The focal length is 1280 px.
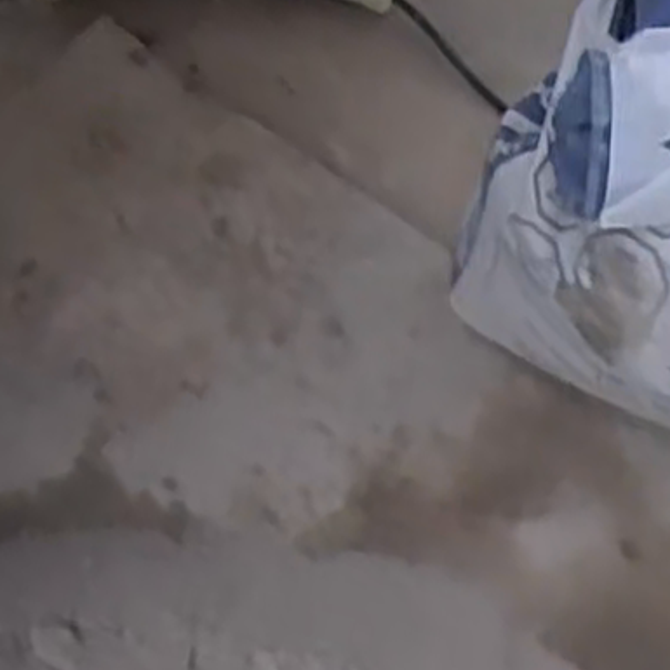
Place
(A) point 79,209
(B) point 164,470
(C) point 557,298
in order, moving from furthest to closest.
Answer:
1. (A) point 79,209
2. (B) point 164,470
3. (C) point 557,298

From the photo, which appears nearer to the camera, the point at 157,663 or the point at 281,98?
the point at 157,663

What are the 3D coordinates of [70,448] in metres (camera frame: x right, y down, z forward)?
(-0.189, 0.080, 0.940)

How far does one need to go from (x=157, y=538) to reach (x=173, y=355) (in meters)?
0.141

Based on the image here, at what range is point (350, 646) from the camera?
0.811 m

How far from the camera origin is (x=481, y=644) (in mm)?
839

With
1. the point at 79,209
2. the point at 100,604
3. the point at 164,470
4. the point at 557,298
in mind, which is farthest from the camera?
the point at 79,209

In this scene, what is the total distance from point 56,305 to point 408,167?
300 millimetres

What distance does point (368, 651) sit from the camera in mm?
810

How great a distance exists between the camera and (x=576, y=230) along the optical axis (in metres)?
0.730

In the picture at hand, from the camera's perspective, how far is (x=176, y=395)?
957 millimetres

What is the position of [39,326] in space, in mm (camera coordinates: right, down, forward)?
(-225, -8, 997)

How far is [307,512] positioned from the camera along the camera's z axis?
0.905 metres

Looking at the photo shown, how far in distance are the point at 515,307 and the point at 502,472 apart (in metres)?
0.133

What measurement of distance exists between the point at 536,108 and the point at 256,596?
0.361 meters

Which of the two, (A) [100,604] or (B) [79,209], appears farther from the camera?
(B) [79,209]

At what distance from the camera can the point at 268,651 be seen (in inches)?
31.26

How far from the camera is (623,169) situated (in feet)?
2.222

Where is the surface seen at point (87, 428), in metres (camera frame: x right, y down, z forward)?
(-0.178, 0.067, 0.945)

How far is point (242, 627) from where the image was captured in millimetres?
821

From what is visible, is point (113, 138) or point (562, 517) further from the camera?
point (113, 138)

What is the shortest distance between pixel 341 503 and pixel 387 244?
0.724 feet

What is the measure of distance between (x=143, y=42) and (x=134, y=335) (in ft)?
0.968
